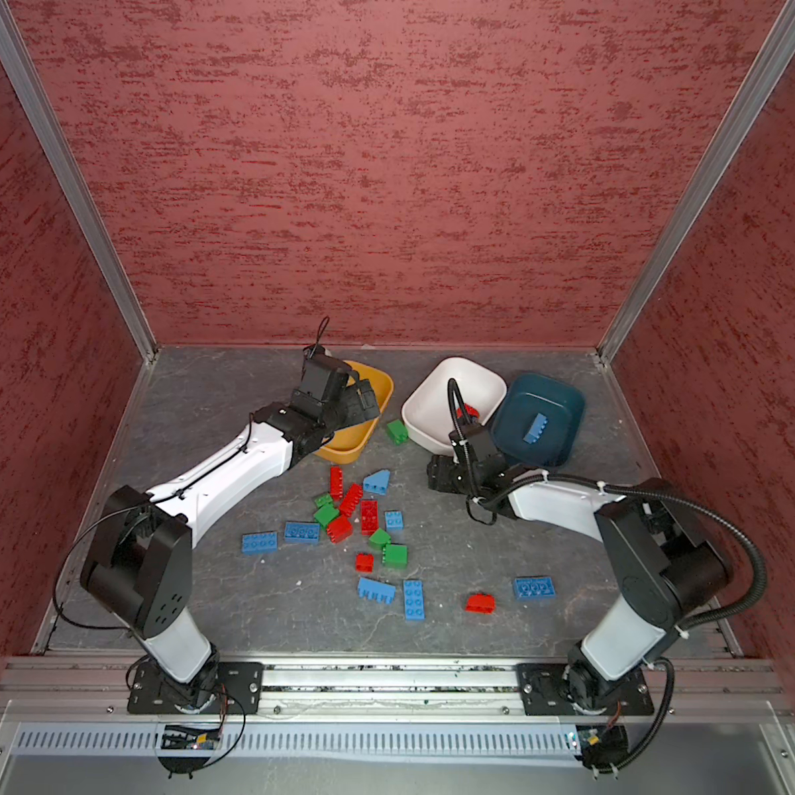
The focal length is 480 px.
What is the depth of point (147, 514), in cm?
49.0
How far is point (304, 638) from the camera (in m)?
0.81
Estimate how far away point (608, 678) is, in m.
0.63
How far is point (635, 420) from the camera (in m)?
1.16
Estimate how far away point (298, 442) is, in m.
0.62
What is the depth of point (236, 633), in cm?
81.8
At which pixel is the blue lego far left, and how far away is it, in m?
(252, 542), 0.901 m
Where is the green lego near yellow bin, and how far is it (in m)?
(397, 430), 1.051 m
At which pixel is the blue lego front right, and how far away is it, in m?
(526, 588), 0.844 m
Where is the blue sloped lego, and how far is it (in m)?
(378, 483), 0.970 m
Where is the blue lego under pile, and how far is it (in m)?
(297, 532), 0.912 m
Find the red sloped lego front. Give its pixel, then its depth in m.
(484, 603), 0.837 m
